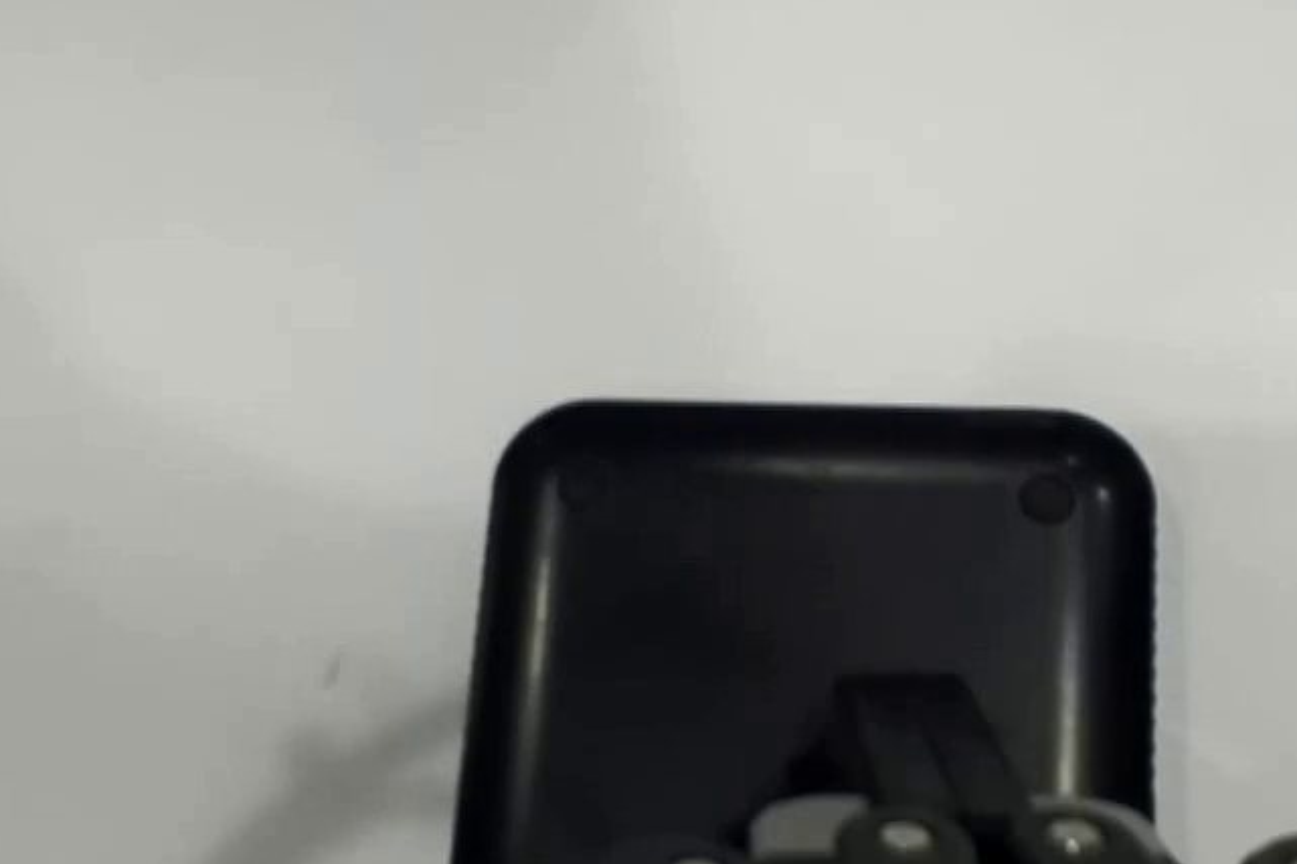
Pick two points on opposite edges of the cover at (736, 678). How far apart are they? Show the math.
Actual span: about 8.4 cm
Edge pixels: (471, 675), (1155, 683)
Apparent span = sqrt((1155 - 471)^2 + (683 - 675)^2) = 684 px
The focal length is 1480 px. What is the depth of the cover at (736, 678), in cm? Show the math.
Distance from the camera = focal length * actual span / apparent span = 1480 * 8.4 / 684 = 18.2 cm
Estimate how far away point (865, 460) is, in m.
0.187
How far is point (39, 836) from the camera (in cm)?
20.7
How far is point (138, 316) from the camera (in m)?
0.221
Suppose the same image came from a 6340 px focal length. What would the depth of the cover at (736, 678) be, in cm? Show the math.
Distance from the camera = focal length * actual span / apparent span = 6340 * 8.4 / 684 = 77.9 cm
